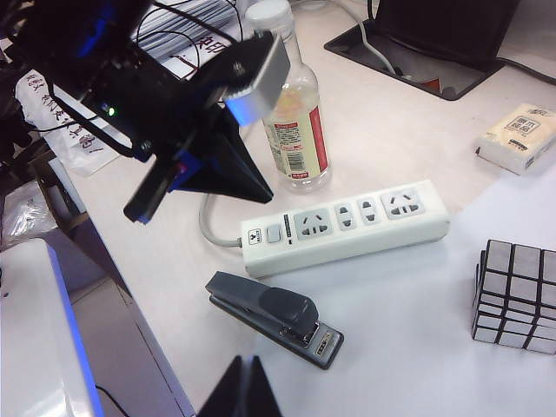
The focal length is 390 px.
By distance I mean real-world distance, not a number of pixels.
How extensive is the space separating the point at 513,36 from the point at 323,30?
308mm

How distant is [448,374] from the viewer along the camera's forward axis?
30.7 cm

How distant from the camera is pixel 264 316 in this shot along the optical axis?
336 mm

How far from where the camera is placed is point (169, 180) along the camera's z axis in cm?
27.0

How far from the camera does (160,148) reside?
277 millimetres

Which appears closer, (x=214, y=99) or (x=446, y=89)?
(x=214, y=99)

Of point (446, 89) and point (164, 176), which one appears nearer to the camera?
point (164, 176)

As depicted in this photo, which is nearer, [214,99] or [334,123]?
[214,99]

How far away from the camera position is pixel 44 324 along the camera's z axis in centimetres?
41.5

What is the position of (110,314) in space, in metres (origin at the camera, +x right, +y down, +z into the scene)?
(-0.558, 0.346, 1.286)

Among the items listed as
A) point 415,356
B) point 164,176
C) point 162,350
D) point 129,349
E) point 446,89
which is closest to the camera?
point 164,176

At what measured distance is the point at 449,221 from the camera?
0.366m

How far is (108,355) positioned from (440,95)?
115.4 cm

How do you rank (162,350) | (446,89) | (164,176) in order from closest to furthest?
(164,176), (162,350), (446,89)

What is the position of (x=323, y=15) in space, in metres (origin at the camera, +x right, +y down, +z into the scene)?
(0.078, -0.368, 0.760)

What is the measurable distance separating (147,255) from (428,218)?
0.305 metres

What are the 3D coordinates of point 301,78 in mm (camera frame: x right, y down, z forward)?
(18, -120, 370)

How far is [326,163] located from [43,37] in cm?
29.0

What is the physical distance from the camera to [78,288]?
1326 millimetres

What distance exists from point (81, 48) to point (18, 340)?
32.2 cm

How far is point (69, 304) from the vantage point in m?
0.448

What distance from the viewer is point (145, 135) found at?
27.2 cm

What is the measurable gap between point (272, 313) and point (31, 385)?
0.811 ft
